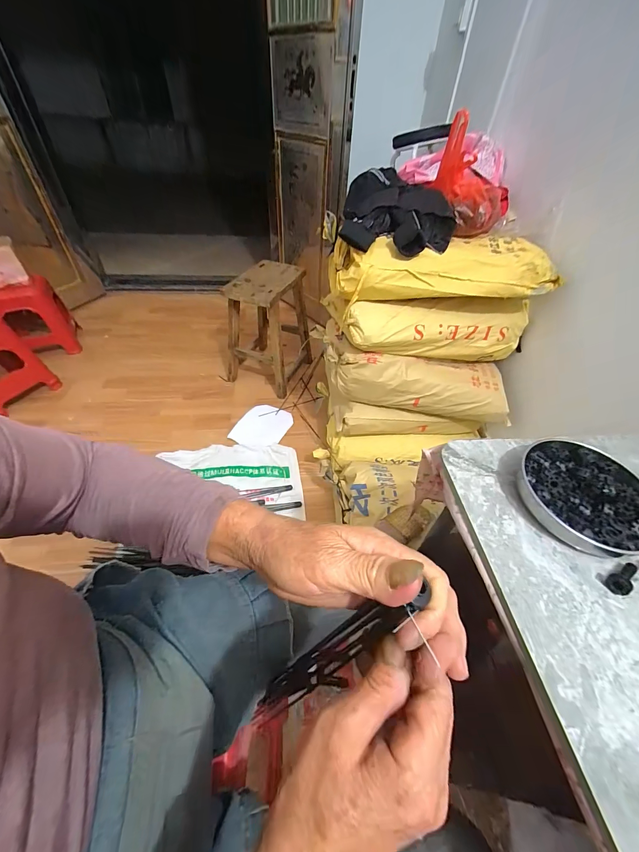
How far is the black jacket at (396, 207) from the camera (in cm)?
87.3
